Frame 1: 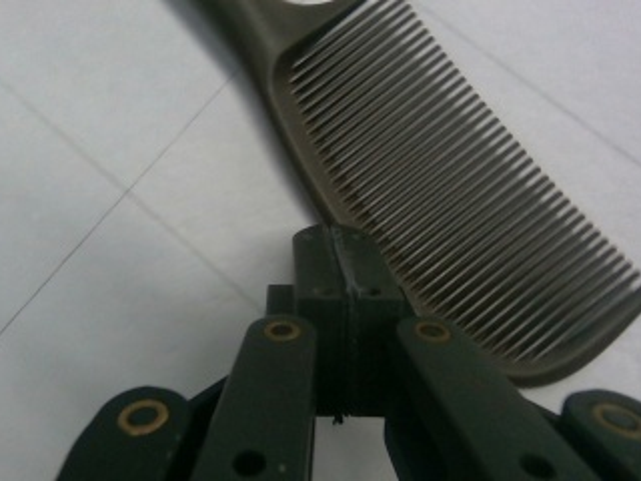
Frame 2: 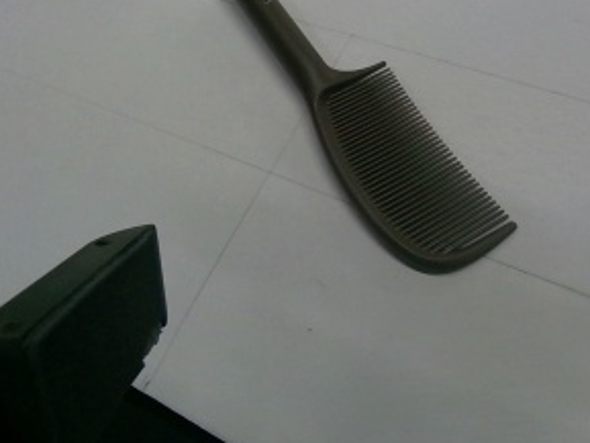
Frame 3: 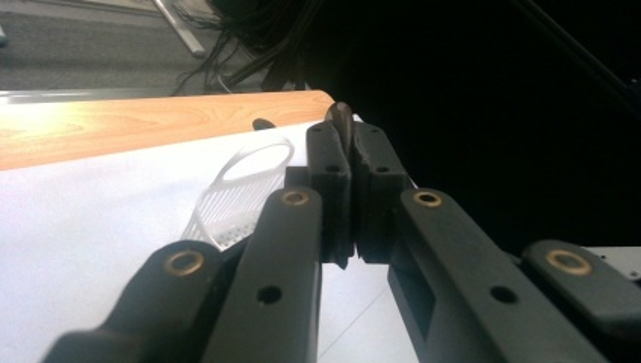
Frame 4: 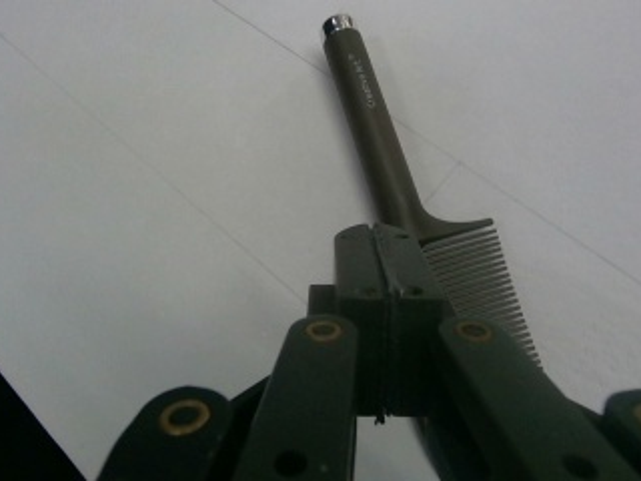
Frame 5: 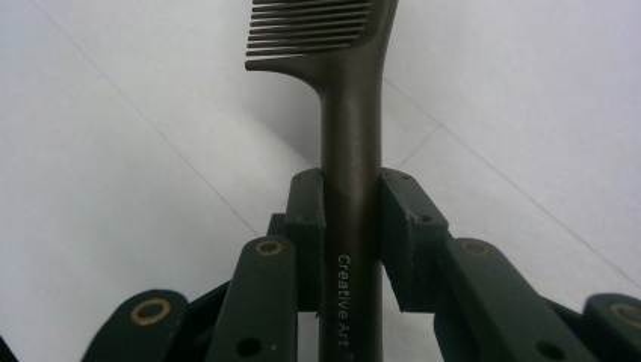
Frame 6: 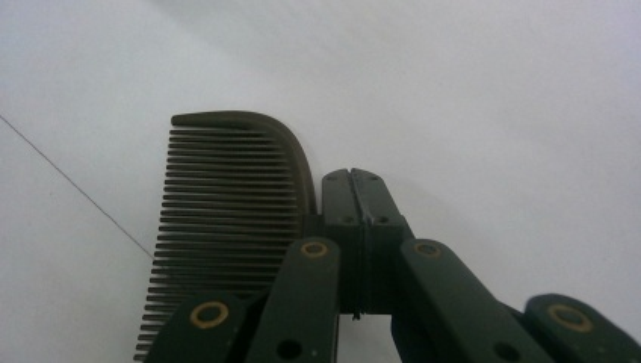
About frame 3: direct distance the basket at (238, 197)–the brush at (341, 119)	9.4 in.
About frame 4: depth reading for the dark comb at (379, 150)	7.5 in.
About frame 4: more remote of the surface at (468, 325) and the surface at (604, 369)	The surface at (604, 369).
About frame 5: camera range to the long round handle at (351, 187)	3.4 in.
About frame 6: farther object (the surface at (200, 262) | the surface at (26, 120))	The surface at (26, 120).
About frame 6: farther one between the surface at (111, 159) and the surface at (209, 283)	The surface at (111, 159).
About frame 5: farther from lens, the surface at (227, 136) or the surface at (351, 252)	The surface at (227, 136).
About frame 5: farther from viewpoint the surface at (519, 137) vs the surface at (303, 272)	The surface at (519, 137).
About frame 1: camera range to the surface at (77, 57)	4.7 in.
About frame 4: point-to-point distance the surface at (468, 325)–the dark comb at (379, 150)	5.1 in.
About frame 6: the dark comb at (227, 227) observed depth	4.2 in.
